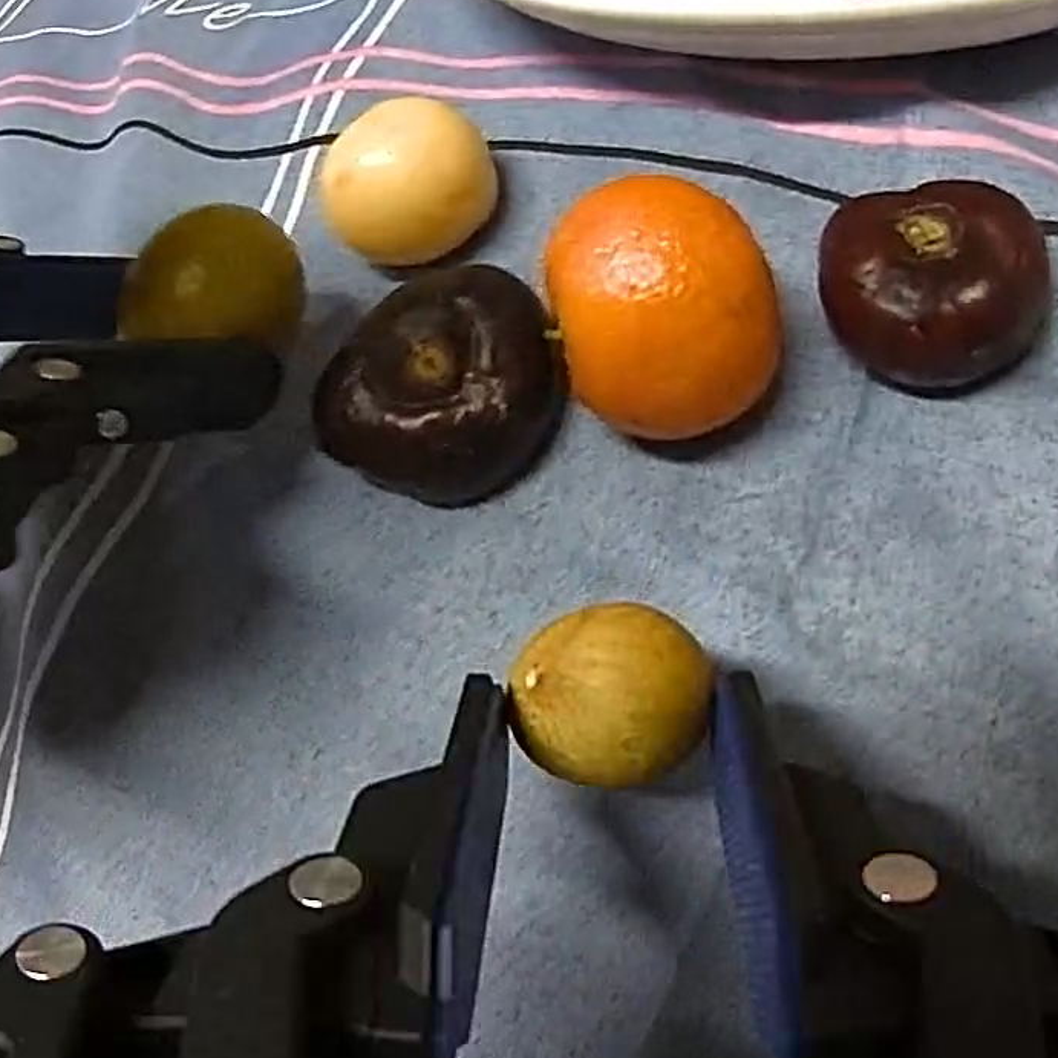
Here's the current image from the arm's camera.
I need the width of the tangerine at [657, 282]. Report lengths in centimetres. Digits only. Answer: 3.5
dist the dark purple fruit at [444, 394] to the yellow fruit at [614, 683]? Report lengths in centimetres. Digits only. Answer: 7.1
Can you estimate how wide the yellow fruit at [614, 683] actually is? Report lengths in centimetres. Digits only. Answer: 2.6
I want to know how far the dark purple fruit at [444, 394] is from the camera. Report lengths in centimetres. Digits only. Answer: 16.5
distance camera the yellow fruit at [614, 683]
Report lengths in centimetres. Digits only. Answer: 11.5
